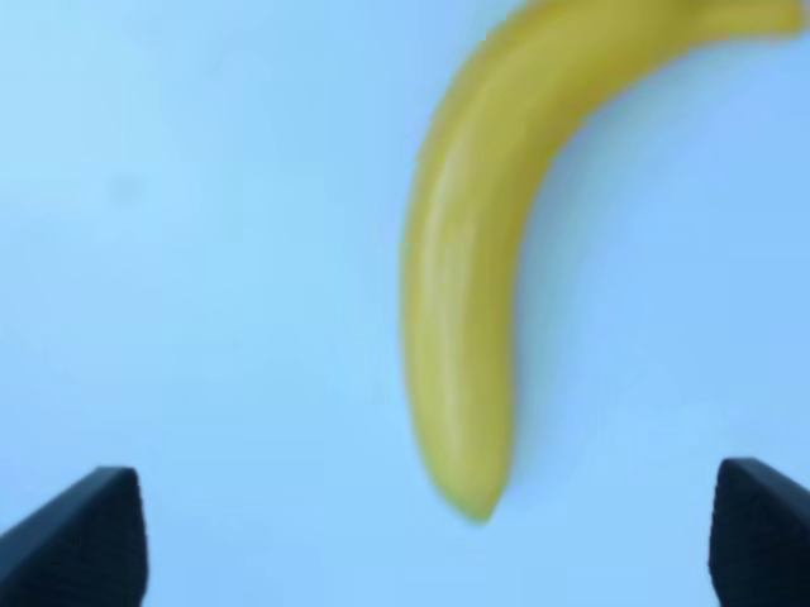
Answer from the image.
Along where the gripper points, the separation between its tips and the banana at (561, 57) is 0.12m.
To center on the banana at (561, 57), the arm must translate right.
